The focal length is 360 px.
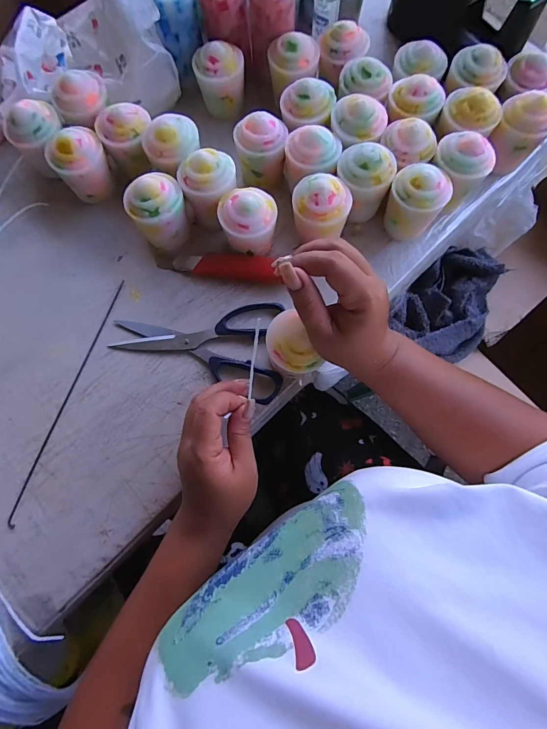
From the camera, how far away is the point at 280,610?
0.713 ft

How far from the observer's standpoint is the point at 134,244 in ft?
1.336

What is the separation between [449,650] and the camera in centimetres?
16.4

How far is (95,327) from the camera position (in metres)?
0.379

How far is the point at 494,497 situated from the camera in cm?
21.2

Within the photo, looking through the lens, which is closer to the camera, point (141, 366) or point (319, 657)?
point (319, 657)

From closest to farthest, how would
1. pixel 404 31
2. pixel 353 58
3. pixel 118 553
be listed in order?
pixel 118 553, pixel 353 58, pixel 404 31

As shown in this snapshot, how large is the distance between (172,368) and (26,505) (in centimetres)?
18.4

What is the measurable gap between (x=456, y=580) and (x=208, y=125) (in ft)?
1.783

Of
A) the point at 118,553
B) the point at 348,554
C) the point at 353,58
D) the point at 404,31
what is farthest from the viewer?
the point at 404,31

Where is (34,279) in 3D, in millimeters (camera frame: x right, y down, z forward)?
(-261, -94, 393)

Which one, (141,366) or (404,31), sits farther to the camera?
(404,31)

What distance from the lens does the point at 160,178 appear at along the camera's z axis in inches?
13.75

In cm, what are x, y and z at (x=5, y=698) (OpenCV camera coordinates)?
(-22.8, 28.5, 30.6)

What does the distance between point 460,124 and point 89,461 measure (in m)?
0.504

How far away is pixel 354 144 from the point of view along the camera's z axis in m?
0.366

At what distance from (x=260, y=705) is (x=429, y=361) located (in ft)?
0.848

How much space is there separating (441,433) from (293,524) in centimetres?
15.6

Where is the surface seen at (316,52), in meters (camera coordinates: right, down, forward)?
(0.048, -0.351, 0.404)

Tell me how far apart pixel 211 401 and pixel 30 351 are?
0.749 ft

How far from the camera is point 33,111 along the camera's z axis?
1.211 feet

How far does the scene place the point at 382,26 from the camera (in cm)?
48.8

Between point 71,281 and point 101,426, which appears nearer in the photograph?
point 101,426
